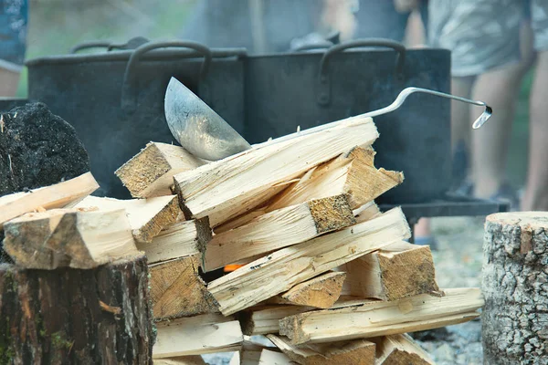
<question>Find the distance between the metal pot rim at [127, 56] and the camera. Answer in a sentence.</question>
<answer>I'd estimate 1.84 m.</answer>
<question>the split log at [263, 170] how wide
Tell me briefly.</question>
<answer>Looks like 0.08 m.</answer>
<question>I need to know which is larger in reality, the metal pot rim at [127, 56] or the split log at [263, 170]. Answer in a sentence.</question>
<answer>That's the metal pot rim.</answer>
